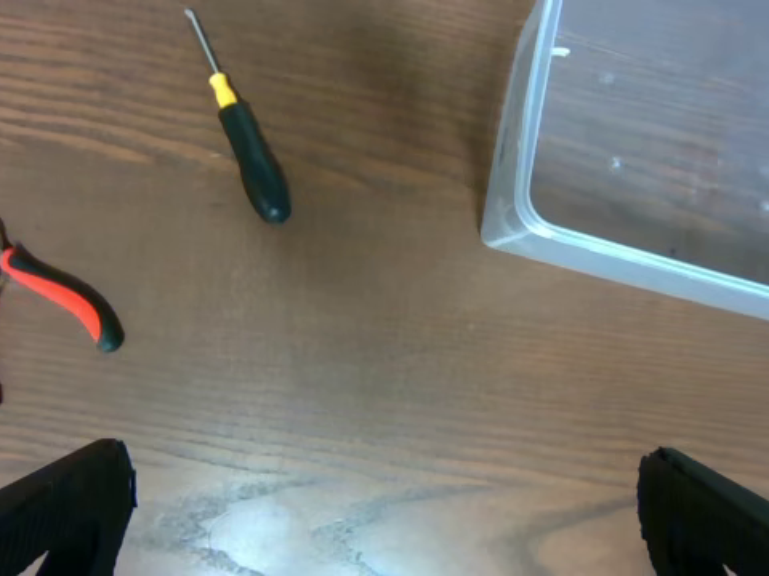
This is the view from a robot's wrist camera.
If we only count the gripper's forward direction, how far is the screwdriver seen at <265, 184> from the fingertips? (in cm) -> 23.8 centimetres.
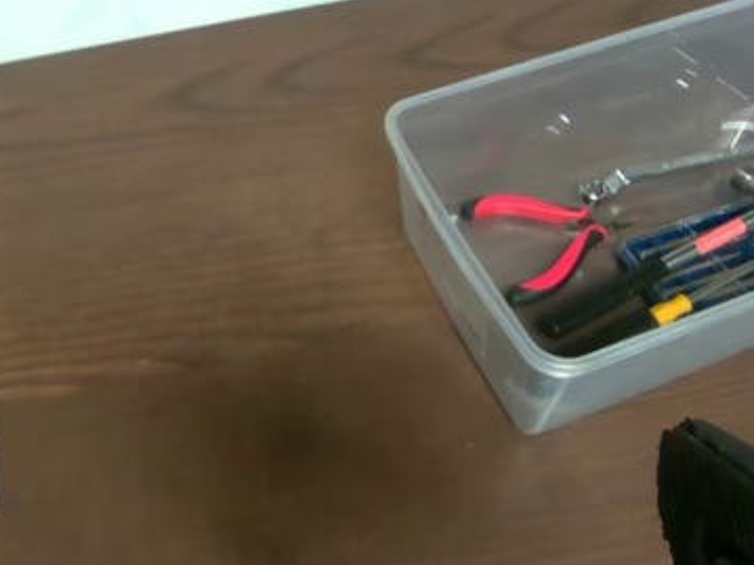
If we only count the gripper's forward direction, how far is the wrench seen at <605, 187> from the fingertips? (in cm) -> 35.0 centimetres.
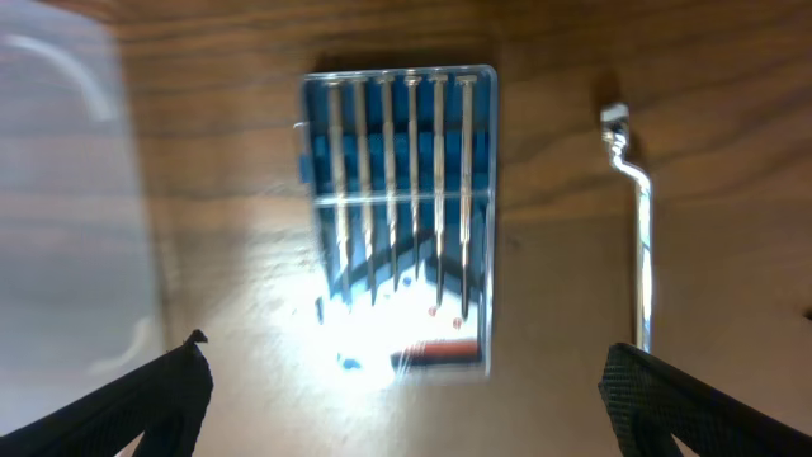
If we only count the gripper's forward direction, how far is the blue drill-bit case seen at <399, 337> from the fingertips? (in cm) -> 8.3 centimetres.
